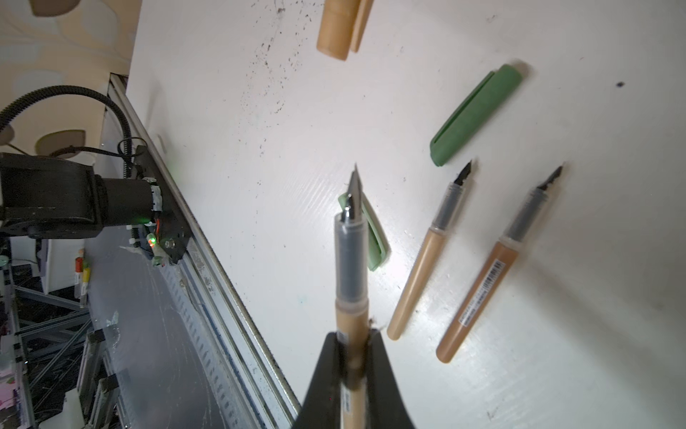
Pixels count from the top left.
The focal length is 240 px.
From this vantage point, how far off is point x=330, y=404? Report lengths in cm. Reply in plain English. Looking through the camera, point x=330, y=404 is about 6.1 cm away.
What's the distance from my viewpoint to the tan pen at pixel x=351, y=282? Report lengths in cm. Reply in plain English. Looking through the camera, the tan pen at pixel x=351, y=282 is about 7.6 cm away.
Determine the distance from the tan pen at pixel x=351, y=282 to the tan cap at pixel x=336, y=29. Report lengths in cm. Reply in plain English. Measured in 3D, the distance from the tan pen at pixel x=351, y=282 to the tan cap at pixel x=336, y=29 is 8.5 cm.
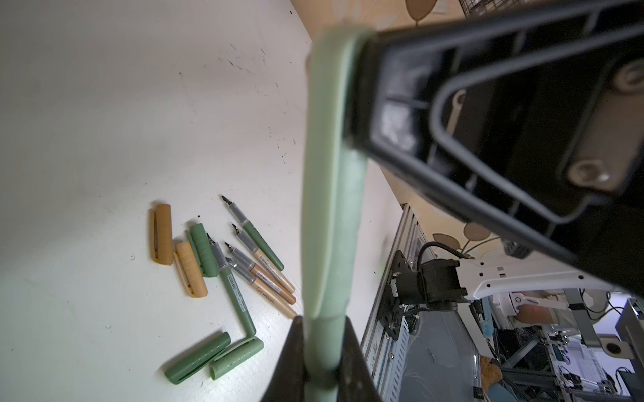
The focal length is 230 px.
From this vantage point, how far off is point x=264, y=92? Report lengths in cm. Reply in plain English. Looking through the camera, point x=264, y=92 is about 40.6 cm away.
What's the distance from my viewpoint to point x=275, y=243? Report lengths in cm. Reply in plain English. Looking through the camera, point x=275, y=243 is about 32.9 cm away.
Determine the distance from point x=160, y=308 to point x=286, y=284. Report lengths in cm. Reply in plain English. Measured in 3D, the distance from point x=160, y=308 to point x=286, y=284 is 14.4 cm.
